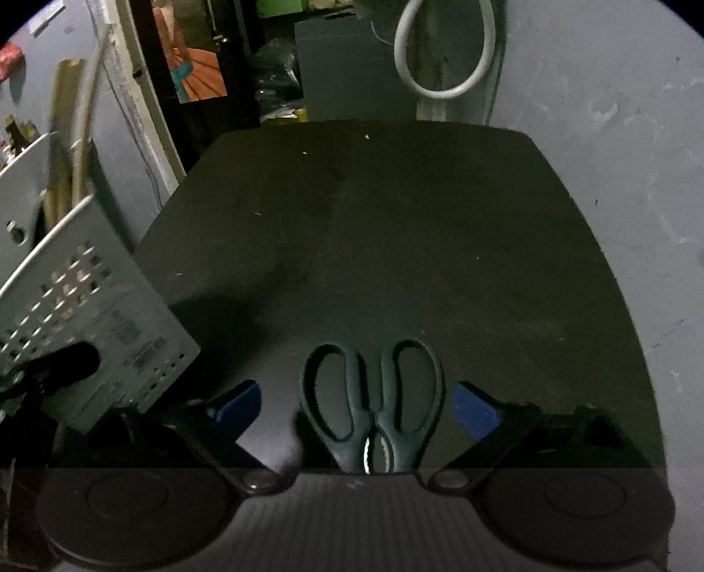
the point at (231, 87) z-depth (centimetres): 125.0
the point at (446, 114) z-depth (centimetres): 62.0
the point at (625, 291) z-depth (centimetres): 22.2
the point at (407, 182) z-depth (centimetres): 32.7
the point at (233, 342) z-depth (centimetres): 22.8
